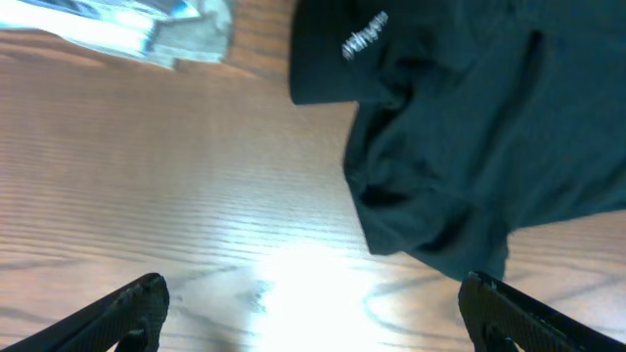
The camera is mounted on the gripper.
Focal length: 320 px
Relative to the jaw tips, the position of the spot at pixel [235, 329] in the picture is lower.
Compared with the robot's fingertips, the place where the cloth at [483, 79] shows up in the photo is higher.
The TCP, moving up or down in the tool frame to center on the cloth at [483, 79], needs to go 2.3 cm up.
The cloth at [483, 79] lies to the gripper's right.
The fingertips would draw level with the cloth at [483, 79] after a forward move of 23.8 cm.
